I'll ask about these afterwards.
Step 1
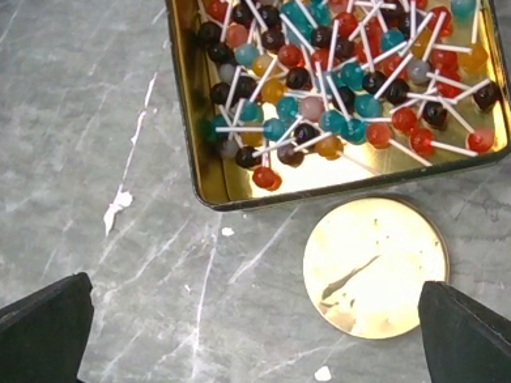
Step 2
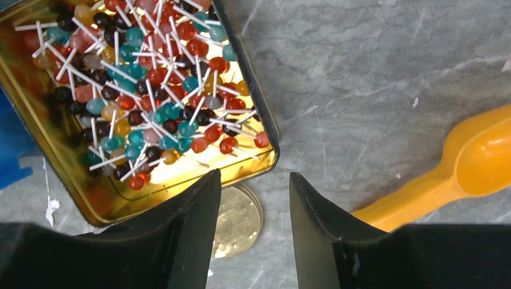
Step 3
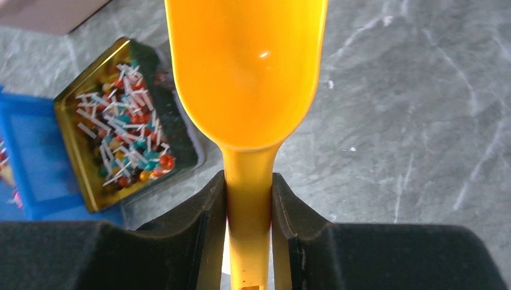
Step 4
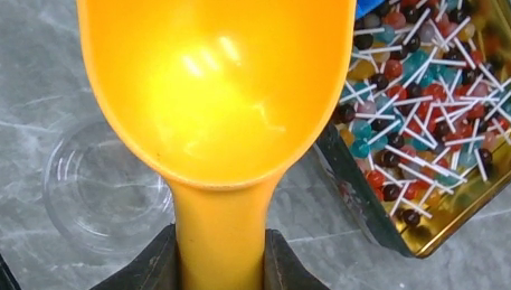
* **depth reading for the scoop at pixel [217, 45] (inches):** 5
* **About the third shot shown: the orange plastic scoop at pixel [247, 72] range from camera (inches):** 4
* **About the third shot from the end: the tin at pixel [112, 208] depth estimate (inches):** 10
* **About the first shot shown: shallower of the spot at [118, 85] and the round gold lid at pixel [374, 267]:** round gold lid at pixel [374, 267]
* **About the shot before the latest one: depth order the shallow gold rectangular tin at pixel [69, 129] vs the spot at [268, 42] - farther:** shallow gold rectangular tin at pixel [69, 129]
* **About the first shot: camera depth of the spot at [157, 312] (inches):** 15
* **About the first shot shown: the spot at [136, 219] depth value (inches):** 15
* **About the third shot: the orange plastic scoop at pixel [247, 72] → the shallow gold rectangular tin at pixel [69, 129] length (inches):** 14
